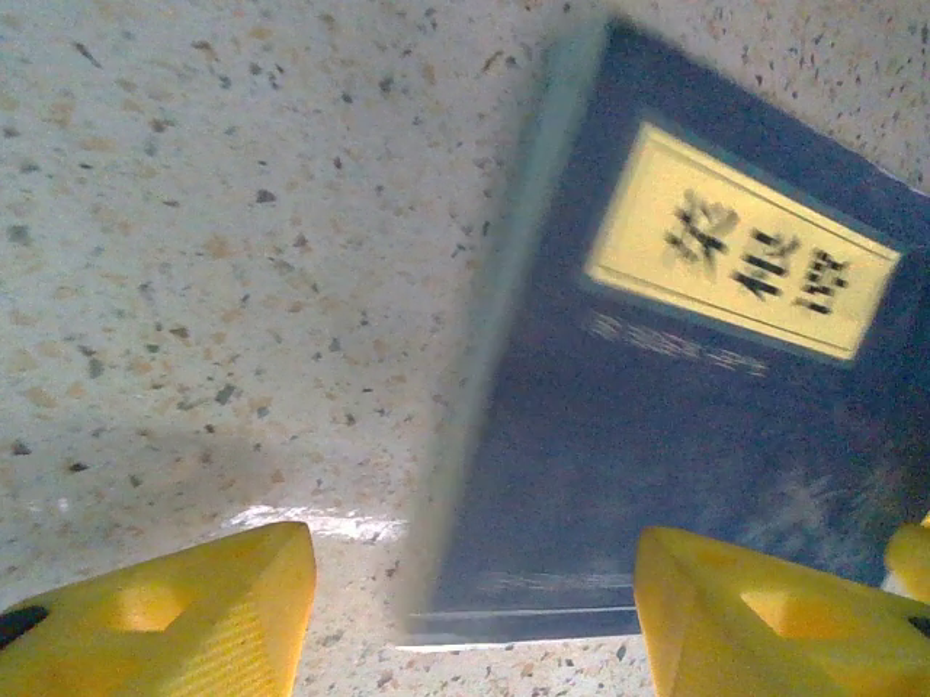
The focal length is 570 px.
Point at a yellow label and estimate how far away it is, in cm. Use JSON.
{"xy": [699, 238], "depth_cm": 12.1}
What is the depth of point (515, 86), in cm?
10.9
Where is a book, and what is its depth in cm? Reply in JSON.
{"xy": [695, 356], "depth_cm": 13.0}
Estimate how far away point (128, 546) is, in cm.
9.9
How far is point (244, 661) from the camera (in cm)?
6.8
